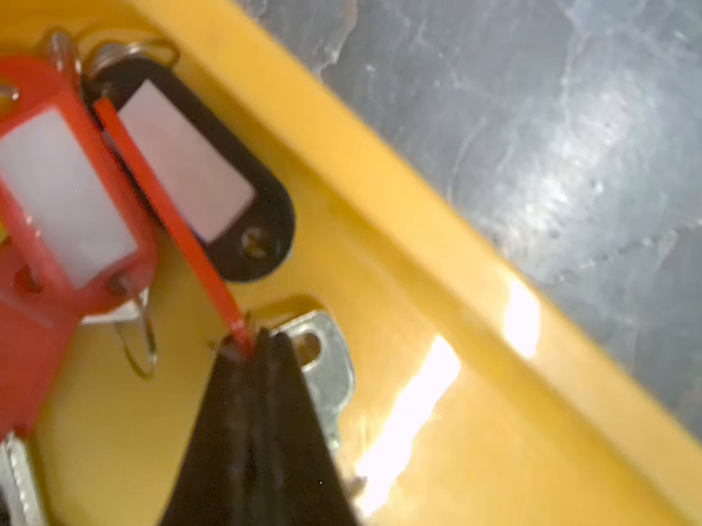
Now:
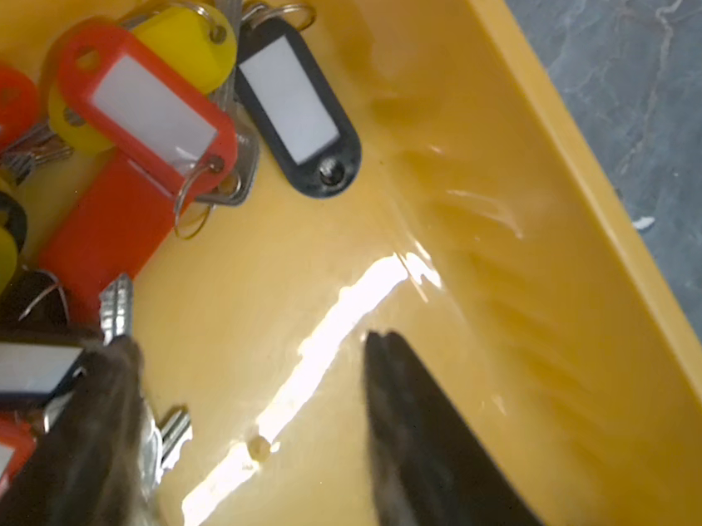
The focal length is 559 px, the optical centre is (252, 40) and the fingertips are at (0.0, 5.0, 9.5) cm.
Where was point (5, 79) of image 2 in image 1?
out of view
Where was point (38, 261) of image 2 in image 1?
out of view
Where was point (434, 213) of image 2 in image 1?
[408, 273]
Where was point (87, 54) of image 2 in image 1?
out of view
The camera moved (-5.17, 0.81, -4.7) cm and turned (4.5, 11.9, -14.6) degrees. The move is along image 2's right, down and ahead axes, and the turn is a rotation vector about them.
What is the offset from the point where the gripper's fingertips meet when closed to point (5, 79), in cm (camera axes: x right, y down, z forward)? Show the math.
Match in image 1: out of view, so can't triangulate
Estimated depth ≈ 12.2 cm
Right of the camera = (x - centre x) * depth / focal length = (5 - 252) * 12.2 / 559 = -5.4 cm
Down from the camera = (y - centre y) * depth / focal length = (79 - 40) * 12.2 / 559 = 0.9 cm
Offset = (right, down, depth) - fingertips = (-5.4, 0.9, 12.2) - (0.0, 5.0, 9.5) = (-5.4, -4.1, 2.7) cm
Would the fingertips close on that exact spot? no
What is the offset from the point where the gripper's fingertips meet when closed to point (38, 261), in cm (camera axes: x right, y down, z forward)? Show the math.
Match in image 1: out of view, so can't triangulate
Estimated depth ≈ 13.3 cm
Right of the camera ≈ -5.1 cm
Down from the camera ≈ 4.9 cm
Offset = (right, down, depth) - fingertips = (-5.1, 4.9, 13.3) - (0.0, 5.0, 9.5) = (-5.1, -0.1, 3.8) cm
Would the fingertips close on that exact spot? no
